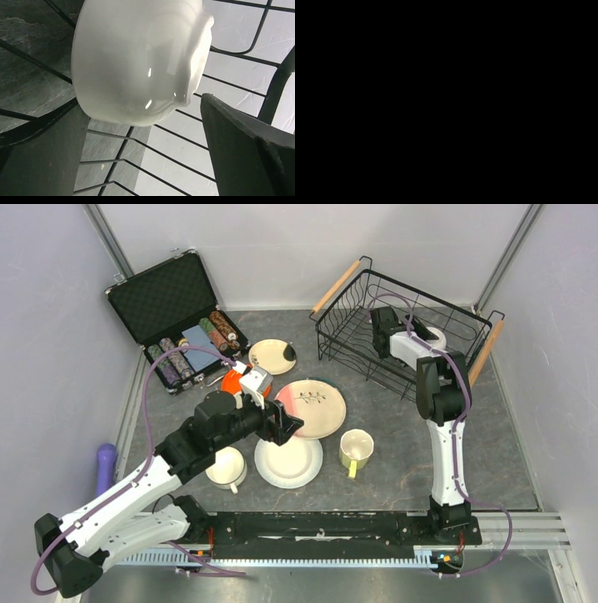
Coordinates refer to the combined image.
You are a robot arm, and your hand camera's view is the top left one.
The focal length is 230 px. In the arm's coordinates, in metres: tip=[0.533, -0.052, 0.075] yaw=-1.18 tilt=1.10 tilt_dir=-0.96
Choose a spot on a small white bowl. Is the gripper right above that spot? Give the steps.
Small white bowl: pixel (136, 35)
Where the gripper would land: (78, 71)
Offset right in the image ≈ -0.017 m, ignoring height (the point only appears right of the landing spot because of the viewpoint)
Offset up in the image ≈ 0.058 m
Image right, in the arm's axes = (cos(yaw), sin(yaw)) = (cos(-1.18), sin(-1.18)) = (0.381, -0.925)
Image up, in the arm's axes = (-sin(yaw), cos(yaw)) = (0.925, 0.381)
Move = offset right × image right + offset up × image up = -0.017 × (0.381, -0.925) + 0.058 × (0.925, 0.381) = (0.047, 0.038) m
Goal = tip + move = (0.533, -0.052) + (0.047, 0.038) = (0.580, -0.014) m
Length of the move = √(0.047² + 0.038²) = 0.060 m
Lined up (within 0.02 m)? 0.060 ≥ 0.02, so no
